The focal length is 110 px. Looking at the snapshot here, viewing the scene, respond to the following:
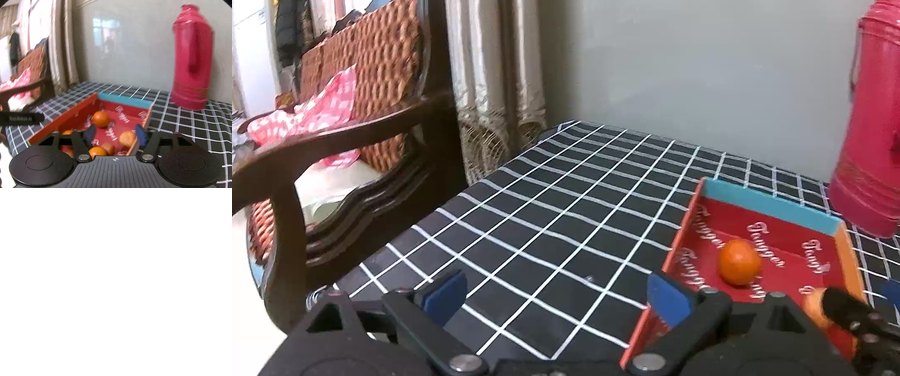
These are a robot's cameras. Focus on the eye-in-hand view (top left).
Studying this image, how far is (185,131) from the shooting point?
0.218m

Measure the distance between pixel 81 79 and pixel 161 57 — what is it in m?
0.531

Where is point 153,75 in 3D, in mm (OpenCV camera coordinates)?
(170, -109, 462)

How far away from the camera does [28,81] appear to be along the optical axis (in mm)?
831

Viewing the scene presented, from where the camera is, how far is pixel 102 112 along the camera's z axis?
0.257 m

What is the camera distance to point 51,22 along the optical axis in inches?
18.13

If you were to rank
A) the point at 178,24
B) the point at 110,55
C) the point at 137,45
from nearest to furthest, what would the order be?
the point at 178,24 < the point at 137,45 < the point at 110,55

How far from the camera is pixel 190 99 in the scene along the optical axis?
28.3cm

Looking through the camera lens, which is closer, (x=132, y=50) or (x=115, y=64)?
(x=132, y=50)

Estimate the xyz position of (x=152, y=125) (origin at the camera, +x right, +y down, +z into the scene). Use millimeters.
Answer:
(94, 64, 258)

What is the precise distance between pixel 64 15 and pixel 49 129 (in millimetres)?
669

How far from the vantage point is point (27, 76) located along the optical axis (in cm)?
84.0

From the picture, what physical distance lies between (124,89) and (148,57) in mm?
182

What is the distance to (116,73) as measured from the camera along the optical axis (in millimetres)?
559

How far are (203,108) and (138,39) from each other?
0.393 metres

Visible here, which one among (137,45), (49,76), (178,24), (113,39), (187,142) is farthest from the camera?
(49,76)

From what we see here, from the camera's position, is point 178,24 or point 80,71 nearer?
point 178,24

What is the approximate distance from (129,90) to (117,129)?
248 millimetres

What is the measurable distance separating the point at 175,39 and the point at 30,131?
1.770 feet

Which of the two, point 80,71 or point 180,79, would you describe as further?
point 80,71

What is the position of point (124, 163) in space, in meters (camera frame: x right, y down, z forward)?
(0.005, 0.035, 0.052)

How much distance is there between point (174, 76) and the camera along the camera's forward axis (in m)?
0.332

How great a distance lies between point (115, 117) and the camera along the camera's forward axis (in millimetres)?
294
